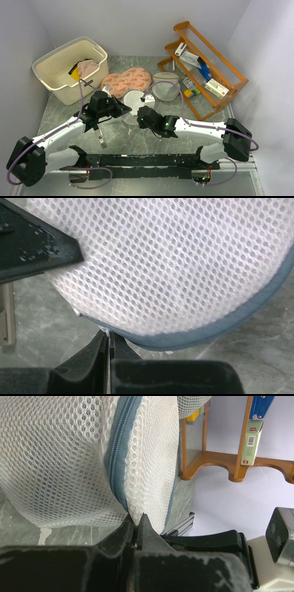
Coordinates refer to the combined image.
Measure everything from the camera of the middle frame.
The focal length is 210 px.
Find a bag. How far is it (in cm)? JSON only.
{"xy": [171, 265], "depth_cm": 12.2}
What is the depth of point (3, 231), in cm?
10.3
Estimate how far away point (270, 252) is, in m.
0.110
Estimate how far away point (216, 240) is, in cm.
11.7
